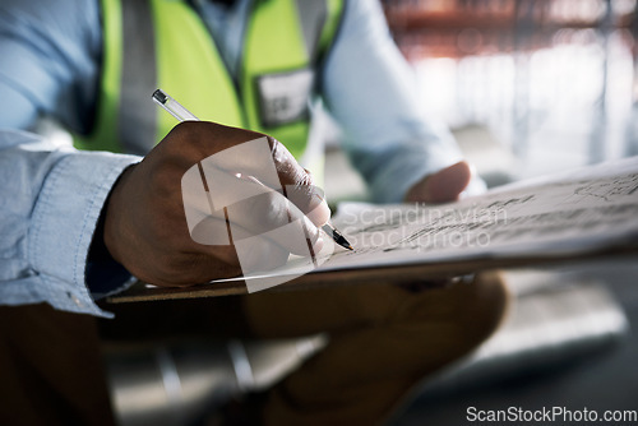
Estimate the camera's range to the silver pen located at [189, 115].
423 mm
Estimate, in the real 3D scene, the distance from the shirt cuff located at [72, 226] to the silver pen located at [189, 115].
89 mm
Let me know whether the shirt cuff located at [72, 226] is farther from the camera than 900 mm.
No
Camera distance of the spot at [88, 172]?
408 mm
please estimate depth for the spot at [240, 234]
360 mm
Estimate the distance from the camera to the spot at [75, 195].
407 mm
